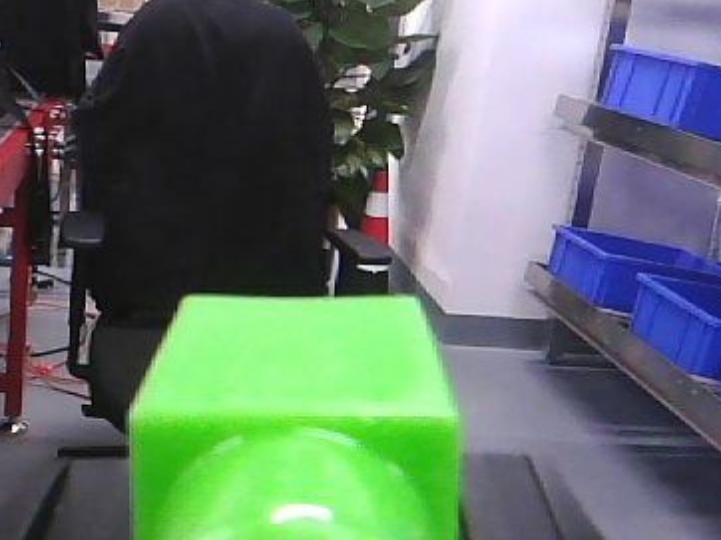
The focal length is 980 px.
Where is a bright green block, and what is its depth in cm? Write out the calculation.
Pixel: (295, 419)
Opposite edges: (136, 526), (457, 532)
Size in the image = sqrt((457 - 136)^2 + (532 - 526)^2) = 321 px
Real size: about 2.9 cm
Depth = focal length * real size / size in the image = 980 * 2.9 / 321 = 8.9 cm
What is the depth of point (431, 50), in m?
3.366
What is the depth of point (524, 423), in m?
2.668
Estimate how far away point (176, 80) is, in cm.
201.8
